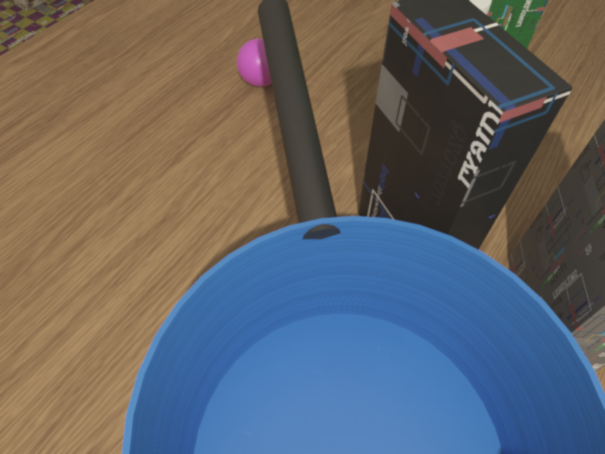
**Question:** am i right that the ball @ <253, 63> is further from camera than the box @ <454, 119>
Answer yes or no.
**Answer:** yes

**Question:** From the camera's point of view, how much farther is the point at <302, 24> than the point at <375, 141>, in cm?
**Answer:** 23.2

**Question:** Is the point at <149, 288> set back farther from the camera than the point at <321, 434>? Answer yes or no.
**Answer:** yes

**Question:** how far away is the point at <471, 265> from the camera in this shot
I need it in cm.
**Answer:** 24.5

